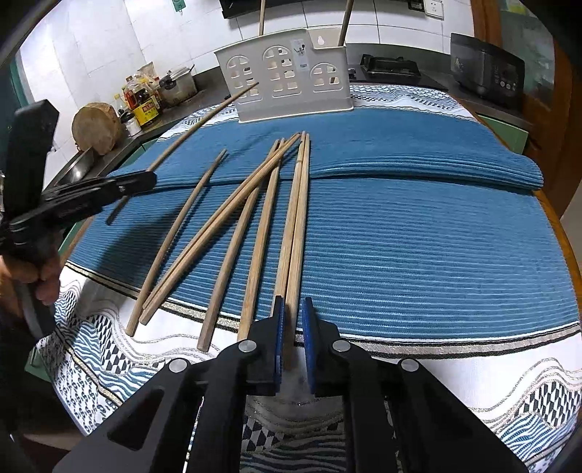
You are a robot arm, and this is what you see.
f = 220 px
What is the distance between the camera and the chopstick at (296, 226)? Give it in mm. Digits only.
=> 163
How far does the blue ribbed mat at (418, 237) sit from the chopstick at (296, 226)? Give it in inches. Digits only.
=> 4
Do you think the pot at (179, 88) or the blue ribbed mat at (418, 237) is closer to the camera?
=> blue ribbed mat
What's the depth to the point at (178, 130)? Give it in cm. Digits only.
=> 42
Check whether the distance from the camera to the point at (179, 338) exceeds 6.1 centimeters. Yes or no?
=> Yes
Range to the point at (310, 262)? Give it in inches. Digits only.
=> 6
